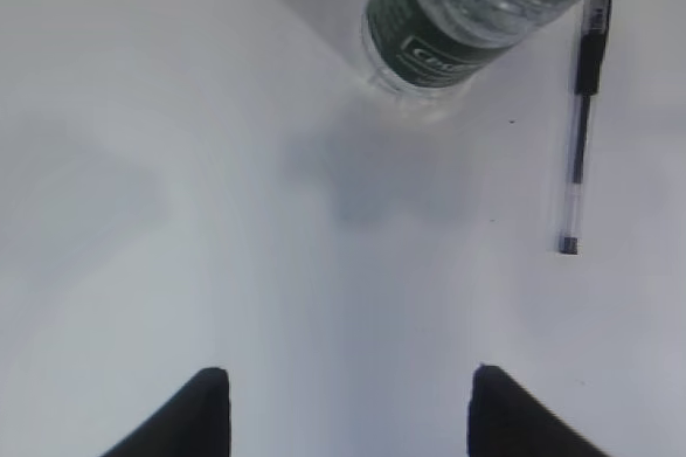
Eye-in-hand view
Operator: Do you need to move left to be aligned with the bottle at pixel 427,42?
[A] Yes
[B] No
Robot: [B]
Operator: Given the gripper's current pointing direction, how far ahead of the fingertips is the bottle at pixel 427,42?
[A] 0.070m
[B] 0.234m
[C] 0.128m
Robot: [C]
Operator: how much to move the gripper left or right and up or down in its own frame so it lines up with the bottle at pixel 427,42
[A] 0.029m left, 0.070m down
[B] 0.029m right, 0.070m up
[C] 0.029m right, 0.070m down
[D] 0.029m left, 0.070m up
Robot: [B]
